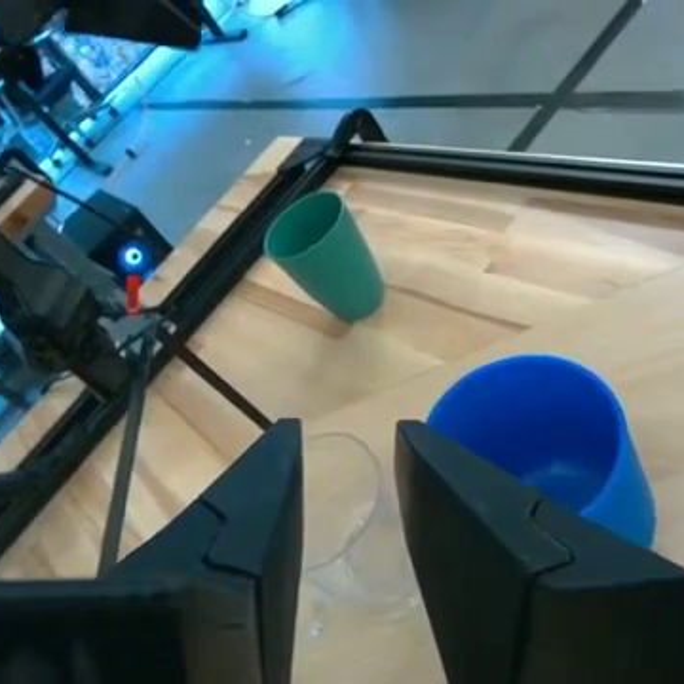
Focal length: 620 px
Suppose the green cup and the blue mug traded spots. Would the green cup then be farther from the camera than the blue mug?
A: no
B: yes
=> A
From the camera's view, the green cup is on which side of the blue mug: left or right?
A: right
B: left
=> B
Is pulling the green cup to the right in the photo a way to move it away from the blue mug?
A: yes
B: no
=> B
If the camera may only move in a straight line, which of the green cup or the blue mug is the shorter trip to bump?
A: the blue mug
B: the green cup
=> A
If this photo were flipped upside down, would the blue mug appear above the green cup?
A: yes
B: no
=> A
